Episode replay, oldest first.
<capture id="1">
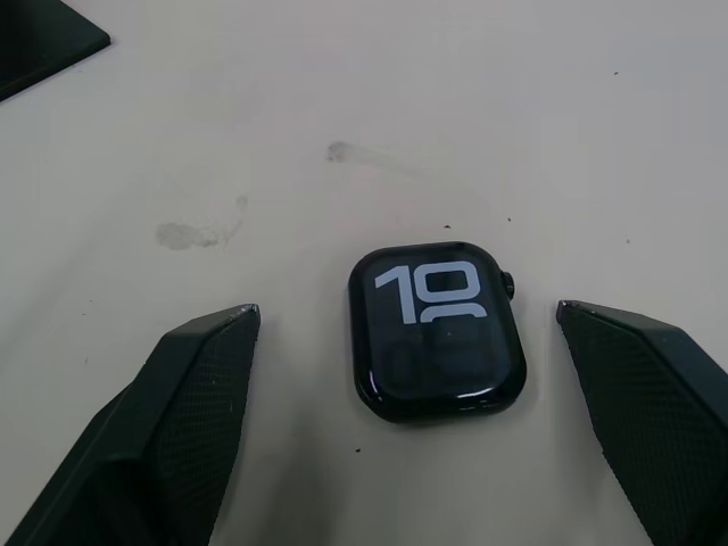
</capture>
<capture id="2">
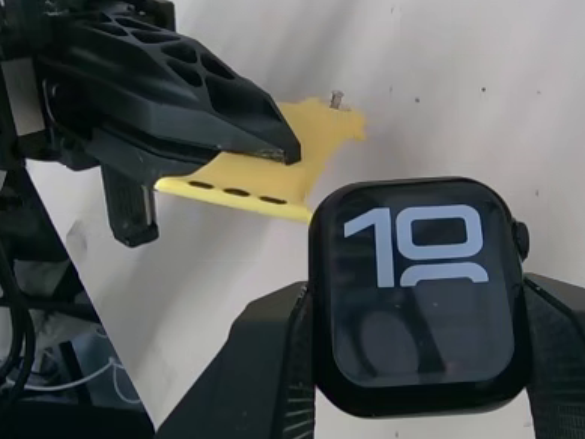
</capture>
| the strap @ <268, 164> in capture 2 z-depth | 14.3 centimeters. |
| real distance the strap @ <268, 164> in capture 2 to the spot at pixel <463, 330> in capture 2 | 7.0 centimeters. |
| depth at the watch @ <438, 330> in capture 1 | 9.3 centimeters. |
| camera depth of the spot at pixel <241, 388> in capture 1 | 9.1 centimeters. |
